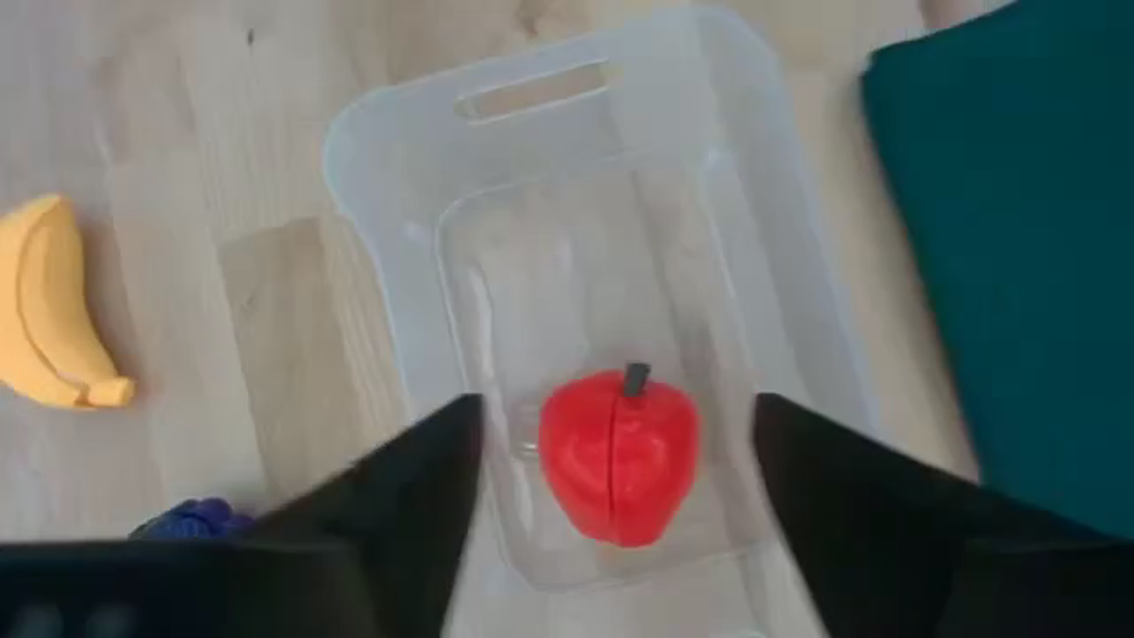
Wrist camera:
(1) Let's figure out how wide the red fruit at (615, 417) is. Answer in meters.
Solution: 0.05 meters
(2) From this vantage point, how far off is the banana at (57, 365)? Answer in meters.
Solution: 0.23 meters
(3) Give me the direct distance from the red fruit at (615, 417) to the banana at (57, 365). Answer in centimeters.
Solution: 23 centimeters
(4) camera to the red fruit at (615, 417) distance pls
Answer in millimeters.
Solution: 187 millimeters
